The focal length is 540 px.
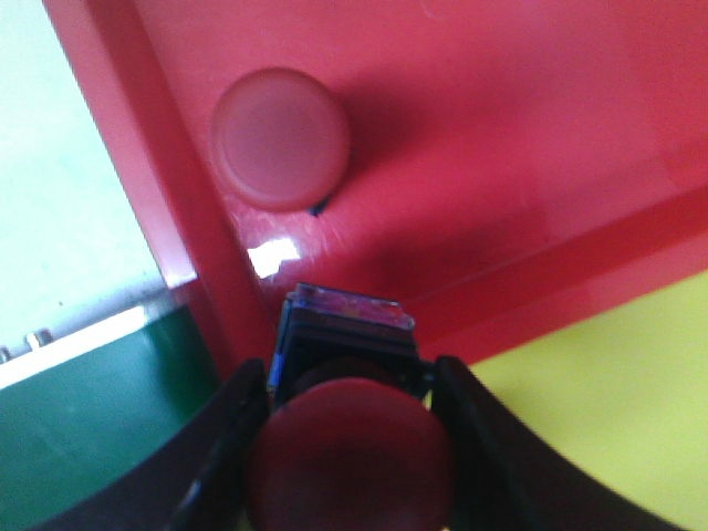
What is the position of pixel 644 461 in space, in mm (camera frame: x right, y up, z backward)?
(129, -92, -241)

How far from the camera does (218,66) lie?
22.4cm

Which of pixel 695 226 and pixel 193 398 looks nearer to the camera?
pixel 193 398

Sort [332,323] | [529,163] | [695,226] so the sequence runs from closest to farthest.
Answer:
1. [332,323]
2. [695,226]
3. [529,163]

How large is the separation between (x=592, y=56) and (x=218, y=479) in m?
0.226

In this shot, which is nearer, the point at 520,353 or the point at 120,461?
the point at 120,461

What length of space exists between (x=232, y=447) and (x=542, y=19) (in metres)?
0.216

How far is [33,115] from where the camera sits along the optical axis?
0.732 ft

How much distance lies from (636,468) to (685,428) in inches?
1.09

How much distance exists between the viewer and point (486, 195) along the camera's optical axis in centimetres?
23.1

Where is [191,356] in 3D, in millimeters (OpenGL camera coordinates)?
(-48, -32, -165)

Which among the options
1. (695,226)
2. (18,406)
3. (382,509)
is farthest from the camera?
(695,226)

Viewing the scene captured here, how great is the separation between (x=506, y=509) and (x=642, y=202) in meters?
0.199

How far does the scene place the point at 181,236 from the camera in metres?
0.197

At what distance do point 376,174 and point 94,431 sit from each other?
0.456 feet

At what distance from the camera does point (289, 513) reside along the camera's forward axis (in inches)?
3.29

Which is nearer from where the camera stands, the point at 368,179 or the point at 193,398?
the point at 193,398

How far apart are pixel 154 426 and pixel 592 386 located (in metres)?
0.180

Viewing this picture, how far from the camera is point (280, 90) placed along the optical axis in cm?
14.9

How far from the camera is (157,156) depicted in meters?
0.199

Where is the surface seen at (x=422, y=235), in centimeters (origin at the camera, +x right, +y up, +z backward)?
(3.0, 0.7, -23.1)

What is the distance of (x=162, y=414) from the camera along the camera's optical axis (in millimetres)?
161

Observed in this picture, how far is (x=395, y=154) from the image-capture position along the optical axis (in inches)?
9.01
